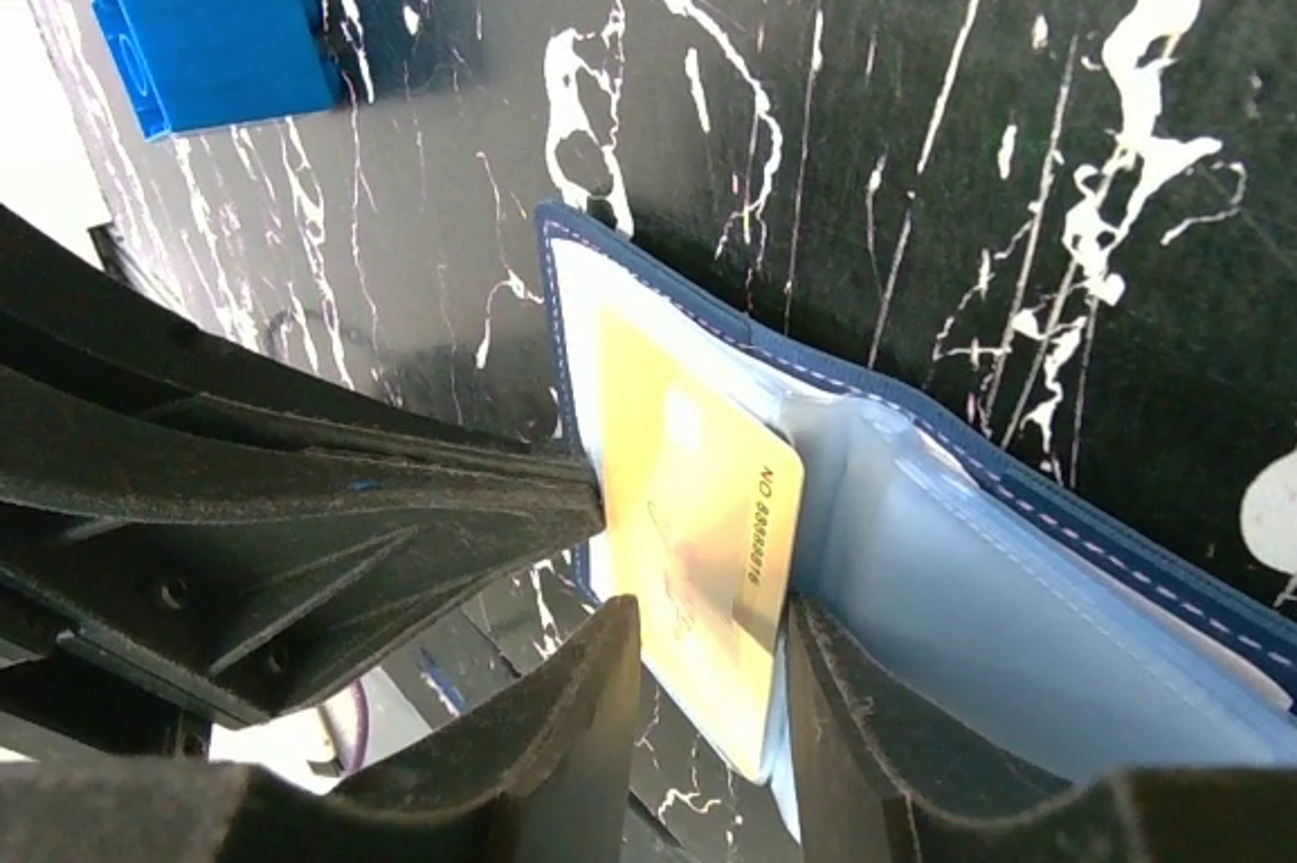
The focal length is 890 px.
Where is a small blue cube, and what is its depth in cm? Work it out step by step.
Pixel: (212, 46)
Edge pixels: (115, 59), (317, 23)
Span in pixels = √((317 − 115)² + (59 − 23)²) = 205 px
True span ≈ 4.6 cm
Distance = focal length × true span ÷ span in pixels = 890 × 4.6 ÷ 205 = 20.0 cm
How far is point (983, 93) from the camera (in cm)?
9.6
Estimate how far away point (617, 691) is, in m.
0.12
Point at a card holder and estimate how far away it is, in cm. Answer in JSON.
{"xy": [1066, 637], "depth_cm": 10.5}
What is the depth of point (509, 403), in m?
0.22
